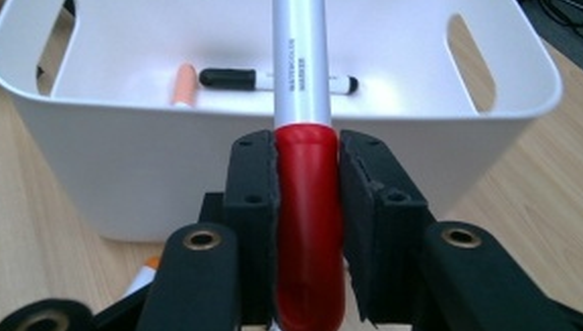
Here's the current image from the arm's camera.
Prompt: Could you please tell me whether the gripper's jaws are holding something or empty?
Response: Holding a red-and-silver marker

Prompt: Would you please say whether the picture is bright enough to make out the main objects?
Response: Yes, the scene is lit well enough to make out the main objects clearly.

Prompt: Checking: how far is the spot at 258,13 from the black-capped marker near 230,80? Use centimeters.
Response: Roughly 6 centimeters.

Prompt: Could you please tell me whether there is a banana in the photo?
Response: No, there is no banana in view.

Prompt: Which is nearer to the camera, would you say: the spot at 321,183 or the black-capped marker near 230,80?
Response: The spot at 321,183.

